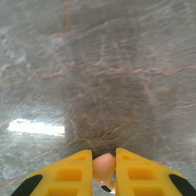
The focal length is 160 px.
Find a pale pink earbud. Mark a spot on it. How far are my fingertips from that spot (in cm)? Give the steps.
Where the fingertips would meet: pixel (105, 156), depth: about 9.3 cm
Pale pink earbud: pixel (104, 167), depth: about 8.8 cm
Forward = object depth - fingertip depth = 8.8 - 9.3 = -0.5 cm
Right of the fingertips: about -0.1 cm
Down from the fingertips: about 0.4 cm
Distance = sqrt(forward^2 + right^2 + down^2) = sqrt((-0.5)^2 + (-0.1)^2 + 0.4^2) = 0.6 cm
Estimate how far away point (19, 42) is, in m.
0.073
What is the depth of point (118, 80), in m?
0.079
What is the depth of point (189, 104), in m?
0.084
